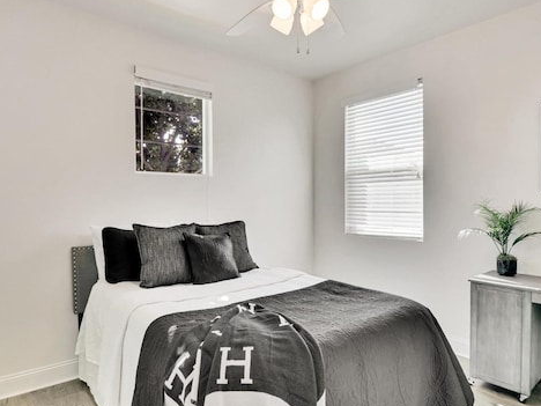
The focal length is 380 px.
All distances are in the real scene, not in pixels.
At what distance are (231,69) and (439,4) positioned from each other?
1876mm

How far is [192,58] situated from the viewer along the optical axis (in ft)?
11.3

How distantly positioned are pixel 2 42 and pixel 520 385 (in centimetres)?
406

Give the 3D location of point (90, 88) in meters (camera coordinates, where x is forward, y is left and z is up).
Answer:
(2.90, 1.36, 0.86)

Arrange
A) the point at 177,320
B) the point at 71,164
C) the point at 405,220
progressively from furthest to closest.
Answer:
the point at 405,220 → the point at 71,164 → the point at 177,320

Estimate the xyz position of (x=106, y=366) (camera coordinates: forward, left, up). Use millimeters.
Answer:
(2088, 912, -911)

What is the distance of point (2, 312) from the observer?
8.29ft

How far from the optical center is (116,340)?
2022mm

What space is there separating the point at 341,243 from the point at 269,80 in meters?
1.91

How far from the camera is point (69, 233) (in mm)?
2777

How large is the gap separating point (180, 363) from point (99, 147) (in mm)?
2026

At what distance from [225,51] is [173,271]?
7.07 feet

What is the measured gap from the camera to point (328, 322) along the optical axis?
5.89ft

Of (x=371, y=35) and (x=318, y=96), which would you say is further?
(x=318, y=96)

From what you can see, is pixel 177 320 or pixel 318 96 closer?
pixel 177 320

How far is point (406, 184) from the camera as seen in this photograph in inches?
140

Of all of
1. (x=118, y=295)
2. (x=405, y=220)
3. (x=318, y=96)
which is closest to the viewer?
(x=118, y=295)

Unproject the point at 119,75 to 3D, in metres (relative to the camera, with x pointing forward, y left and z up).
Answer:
(3.04, 1.20, 1.01)

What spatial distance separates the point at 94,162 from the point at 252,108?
1.65m

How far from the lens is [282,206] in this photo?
162 inches

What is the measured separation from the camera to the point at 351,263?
398cm

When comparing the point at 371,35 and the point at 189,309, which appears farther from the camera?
the point at 371,35

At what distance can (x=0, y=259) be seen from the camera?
2.52m
